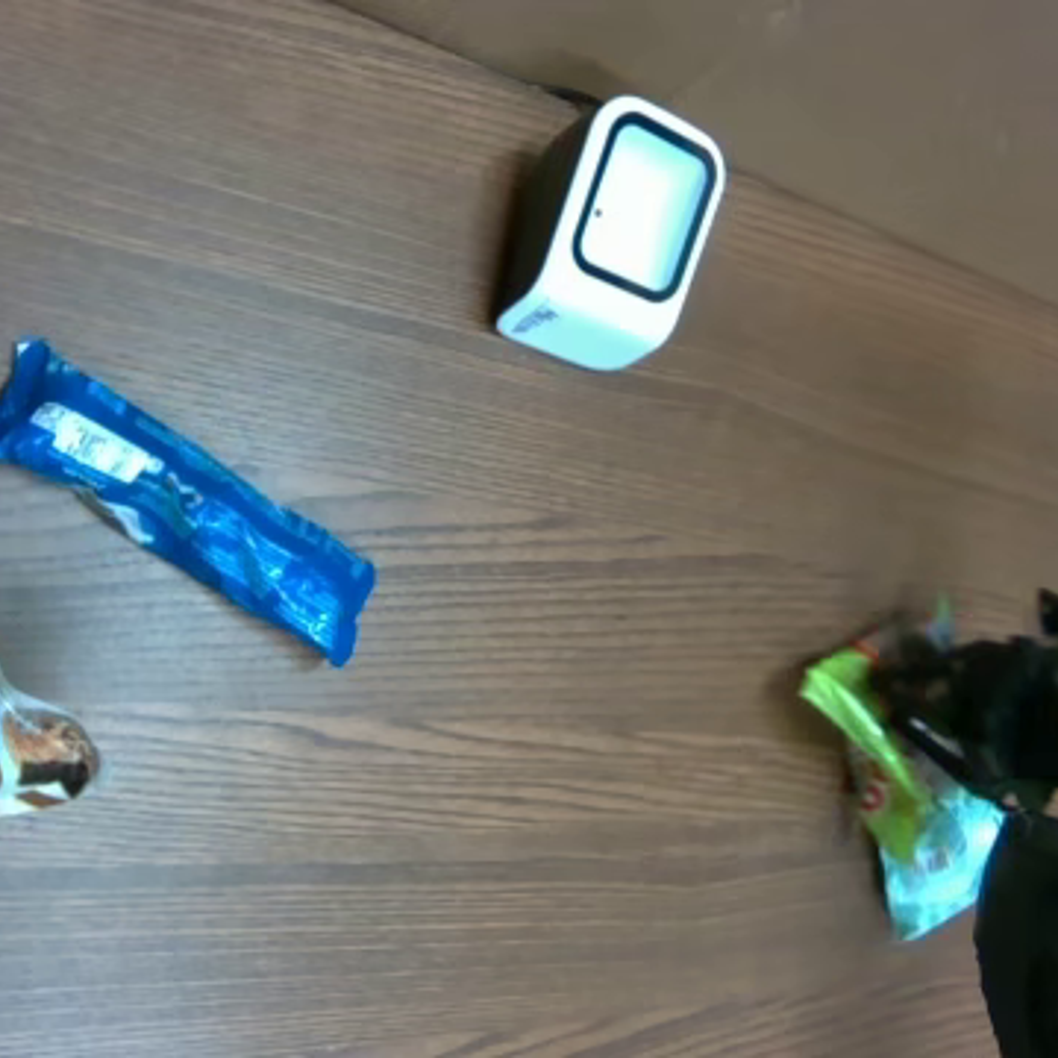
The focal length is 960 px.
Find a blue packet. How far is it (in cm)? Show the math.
Position in the image: (60, 427)
Edges: (4, 393), (363, 605)
Size in the image = sqrt((363 - 4)^2 + (605 - 393)^2) = 417 px
Physical size ≈ 18.5 cm
Depth = focal length * physical size / size in the image = 960 * 18.5 / 417 = 42.6 cm
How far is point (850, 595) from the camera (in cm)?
67.1
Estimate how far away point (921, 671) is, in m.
0.607
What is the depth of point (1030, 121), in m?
0.569
